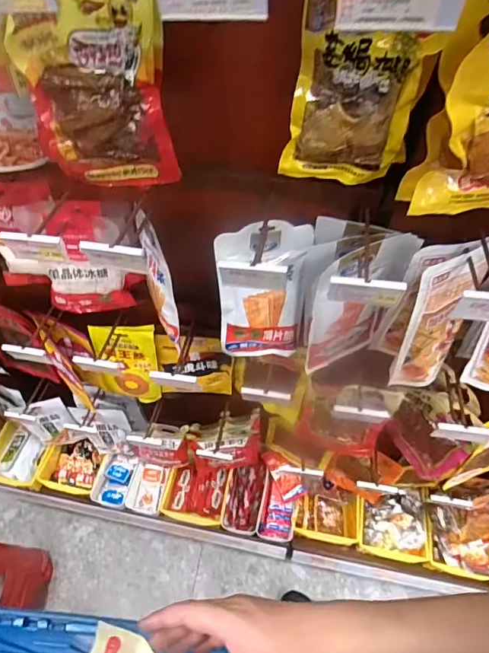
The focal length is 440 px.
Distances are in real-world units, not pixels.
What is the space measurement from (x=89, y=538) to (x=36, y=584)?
184 millimetres

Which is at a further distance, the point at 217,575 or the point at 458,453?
the point at 217,575

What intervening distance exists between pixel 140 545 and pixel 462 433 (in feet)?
3.45

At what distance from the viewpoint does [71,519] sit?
1347 millimetres

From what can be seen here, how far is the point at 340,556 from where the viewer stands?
4.029 ft

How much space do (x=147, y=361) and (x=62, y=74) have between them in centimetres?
54.0

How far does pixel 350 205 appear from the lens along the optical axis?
2.167 ft

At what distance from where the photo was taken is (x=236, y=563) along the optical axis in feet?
4.37

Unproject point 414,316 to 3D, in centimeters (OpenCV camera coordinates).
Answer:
(23.4, -1.2, 62.9)

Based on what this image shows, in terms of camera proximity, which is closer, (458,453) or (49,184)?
(49,184)

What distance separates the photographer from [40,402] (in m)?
1.10

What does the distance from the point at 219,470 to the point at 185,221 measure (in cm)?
77.2

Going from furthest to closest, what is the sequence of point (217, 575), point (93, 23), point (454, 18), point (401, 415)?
point (217, 575), point (401, 415), point (93, 23), point (454, 18)

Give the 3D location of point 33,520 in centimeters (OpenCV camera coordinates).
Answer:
(-69.1, 63.5, 138.7)

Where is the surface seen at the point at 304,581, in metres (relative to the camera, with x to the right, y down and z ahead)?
(0.178, 0.760, 1.290)

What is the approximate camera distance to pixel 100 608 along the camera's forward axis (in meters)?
1.25

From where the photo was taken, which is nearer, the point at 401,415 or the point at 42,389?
the point at 401,415

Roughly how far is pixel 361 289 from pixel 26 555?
1232mm

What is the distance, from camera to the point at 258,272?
52.8cm

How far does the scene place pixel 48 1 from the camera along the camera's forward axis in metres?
0.35

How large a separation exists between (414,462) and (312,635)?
0.69 meters

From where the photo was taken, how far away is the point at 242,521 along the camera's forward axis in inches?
46.80

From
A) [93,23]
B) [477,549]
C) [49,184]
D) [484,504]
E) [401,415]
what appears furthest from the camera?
[477,549]
